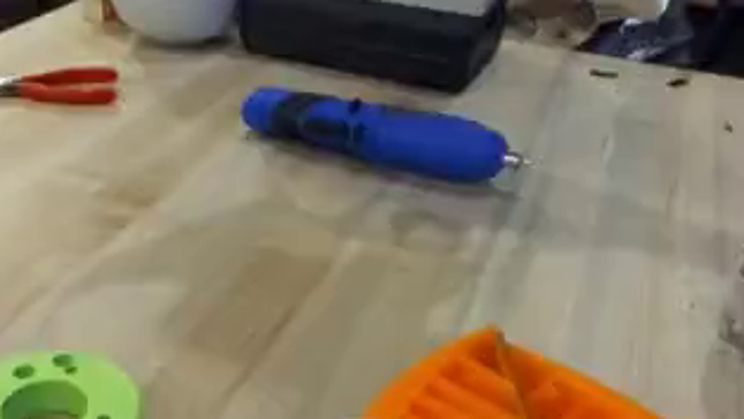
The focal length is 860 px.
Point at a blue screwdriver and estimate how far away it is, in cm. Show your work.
Location: (434, 145)
Edge pixels: (241, 113), (522, 160)
Apparent size = √((522 − 241)² + (160 − 113)²) = 285 px
Actual size ≈ 21.9 cm
Distance from the camera = focal length × actual size / apparent size = 860 × 21.9 / 285 = 66.1 cm
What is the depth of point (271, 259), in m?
0.538
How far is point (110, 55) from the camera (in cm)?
83.4
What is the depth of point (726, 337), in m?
0.494
